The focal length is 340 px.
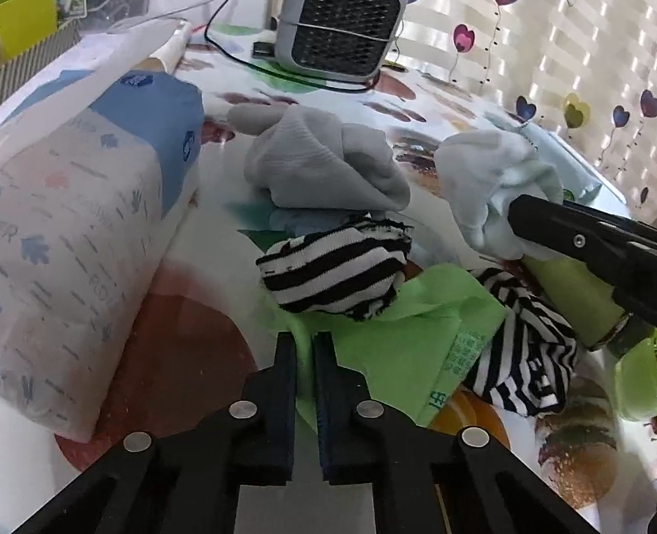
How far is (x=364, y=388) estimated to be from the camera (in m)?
0.091

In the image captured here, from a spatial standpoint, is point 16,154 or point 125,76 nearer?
point 16,154

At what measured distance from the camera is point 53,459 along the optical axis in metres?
0.074

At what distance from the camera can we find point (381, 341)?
0.130m

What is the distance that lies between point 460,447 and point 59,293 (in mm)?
99

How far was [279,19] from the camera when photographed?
260mm

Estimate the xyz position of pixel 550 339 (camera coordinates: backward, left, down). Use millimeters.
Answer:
(-141, -112, 37)

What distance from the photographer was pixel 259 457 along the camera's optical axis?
0.216 feet

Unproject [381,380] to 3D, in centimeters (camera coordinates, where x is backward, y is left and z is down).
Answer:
(-12.3, -2.1, 4.3)

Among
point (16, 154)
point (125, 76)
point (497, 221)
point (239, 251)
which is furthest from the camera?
point (239, 251)

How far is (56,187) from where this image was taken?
66 mm

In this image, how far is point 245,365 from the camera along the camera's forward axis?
0.121 metres

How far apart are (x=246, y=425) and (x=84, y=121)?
0.326 ft

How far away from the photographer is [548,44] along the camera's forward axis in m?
0.408

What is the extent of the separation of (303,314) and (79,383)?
0.079 meters

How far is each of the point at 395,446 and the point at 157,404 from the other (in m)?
0.083

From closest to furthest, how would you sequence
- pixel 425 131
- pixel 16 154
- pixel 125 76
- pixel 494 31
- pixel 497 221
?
pixel 16 154
pixel 125 76
pixel 497 221
pixel 425 131
pixel 494 31

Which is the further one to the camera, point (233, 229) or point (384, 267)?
point (233, 229)

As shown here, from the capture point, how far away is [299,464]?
0.104 m

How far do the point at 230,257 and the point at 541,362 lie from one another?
160mm

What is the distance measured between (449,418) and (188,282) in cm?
12.6

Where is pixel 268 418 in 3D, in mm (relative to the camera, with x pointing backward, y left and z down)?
(-78, 14, 38)

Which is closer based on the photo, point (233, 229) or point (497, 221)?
point (497, 221)
